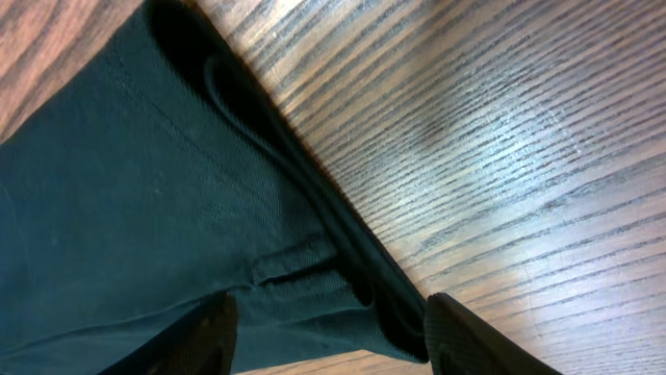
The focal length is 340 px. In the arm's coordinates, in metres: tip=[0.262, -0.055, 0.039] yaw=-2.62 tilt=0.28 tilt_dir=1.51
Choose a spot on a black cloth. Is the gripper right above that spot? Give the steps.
Black cloth: at (172, 204)
Where the gripper would land: (350, 201)
Error right in the picture ~ -0.074 m
Error up in the picture ~ -0.008 m
Picture right, in the arm's axes = (cos(yaw), sin(yaw)) = (cos(-2.62), sin(-2.62)) = (-0.867, -0.498)
Picture up, in the arm's axes = (-sin(yaw), cos(yaw)) = (0.498, -0.867)
Move = error right * picture right + error up * picture up = -0.074 * (-0.867, -0.498) + (-0.008) * (0.498, -0.867) = (0.060, 0.044) m
New position = tip + move = (0.262, -0.055) + (0.060, 0.044) = (0.322, -0.011) m
Length of the move = sqrt(0.060**2 + 0.044**2) = 0.074 m
Lined up (within 0.02 m)? 0.074 >= 0.02, so no
